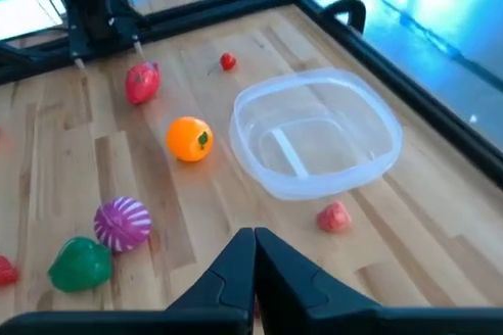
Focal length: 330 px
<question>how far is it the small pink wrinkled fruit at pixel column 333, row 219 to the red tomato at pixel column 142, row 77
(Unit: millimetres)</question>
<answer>approximately 327 millimetres</answer>
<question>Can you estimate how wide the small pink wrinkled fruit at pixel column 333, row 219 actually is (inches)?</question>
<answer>approximately 1.2 inches</answer>
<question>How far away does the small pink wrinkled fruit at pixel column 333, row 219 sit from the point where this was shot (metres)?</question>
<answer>approximately 0.327 metres</answer>
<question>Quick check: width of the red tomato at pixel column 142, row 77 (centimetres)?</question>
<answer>approximately 4.7 centimetres</answer>
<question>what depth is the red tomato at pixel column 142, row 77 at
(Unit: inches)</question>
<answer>approximately 18.6 inches</answer>
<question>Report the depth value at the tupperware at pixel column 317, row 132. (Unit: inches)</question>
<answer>approximately 16.6 inches</answer>
